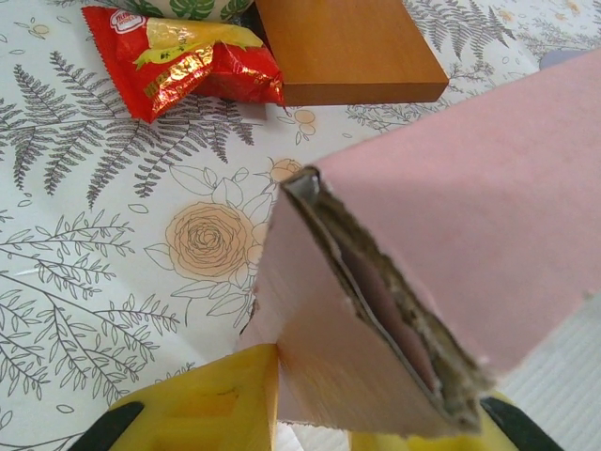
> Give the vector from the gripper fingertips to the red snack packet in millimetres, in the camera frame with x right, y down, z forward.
(-71, -114, 82)
